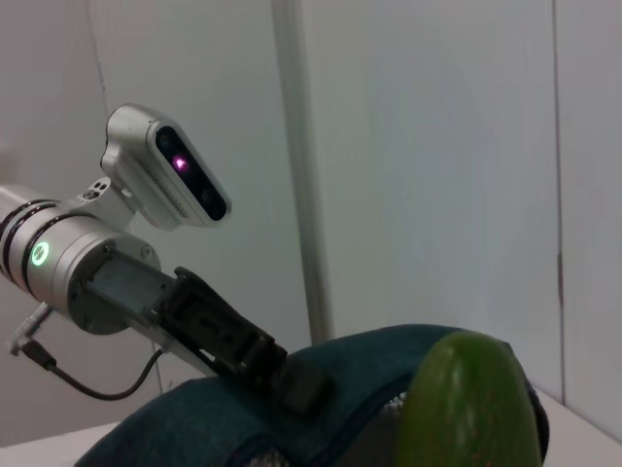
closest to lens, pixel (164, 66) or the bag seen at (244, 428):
The bag seen at (244, 428).
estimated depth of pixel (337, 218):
40.5 in.
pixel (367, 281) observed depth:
37.3 in.
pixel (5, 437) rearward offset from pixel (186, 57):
8.8 in.
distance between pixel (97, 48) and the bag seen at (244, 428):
46.6 in.
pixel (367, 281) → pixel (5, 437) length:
41.6 in.
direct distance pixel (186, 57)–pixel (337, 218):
19.2 in.
